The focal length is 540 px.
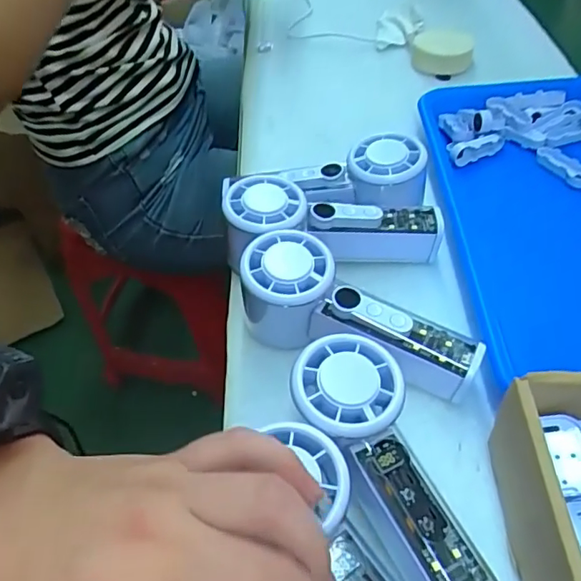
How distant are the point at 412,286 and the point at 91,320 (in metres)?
0.79

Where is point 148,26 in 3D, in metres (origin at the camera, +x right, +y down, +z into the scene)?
(-0.185, -0.344, 0.702)

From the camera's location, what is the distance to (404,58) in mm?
631

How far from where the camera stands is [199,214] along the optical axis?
74.7 cm

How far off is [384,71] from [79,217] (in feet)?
1.50

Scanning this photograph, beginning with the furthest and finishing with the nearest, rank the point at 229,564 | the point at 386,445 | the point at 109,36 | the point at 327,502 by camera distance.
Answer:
the point at 109,36
the point at 386,445
the point at 327,502
the point at 229,564

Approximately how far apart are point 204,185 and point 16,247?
3.789 ft

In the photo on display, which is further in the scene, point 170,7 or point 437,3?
point 170,7

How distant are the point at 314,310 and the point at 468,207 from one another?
0.24 metres

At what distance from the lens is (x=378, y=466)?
0.854 ft

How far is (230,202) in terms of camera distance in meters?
0.37

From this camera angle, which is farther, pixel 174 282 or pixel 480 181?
pixel 174 282

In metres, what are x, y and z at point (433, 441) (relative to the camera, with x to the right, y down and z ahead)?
(0.084, 0.088, 0.314)

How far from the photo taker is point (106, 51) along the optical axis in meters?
0.65

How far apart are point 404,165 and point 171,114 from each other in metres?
0.46

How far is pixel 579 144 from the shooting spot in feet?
1.54

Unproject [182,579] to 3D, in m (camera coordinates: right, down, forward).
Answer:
(-0.036, 0.096, 0.179)

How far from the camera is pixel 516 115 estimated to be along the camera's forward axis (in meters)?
0.48

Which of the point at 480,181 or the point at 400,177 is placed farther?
the point at 480,181

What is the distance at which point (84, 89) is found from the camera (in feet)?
2.12

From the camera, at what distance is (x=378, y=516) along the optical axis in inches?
9.92

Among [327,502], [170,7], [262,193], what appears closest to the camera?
[327,502]

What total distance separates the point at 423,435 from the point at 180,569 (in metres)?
0.18
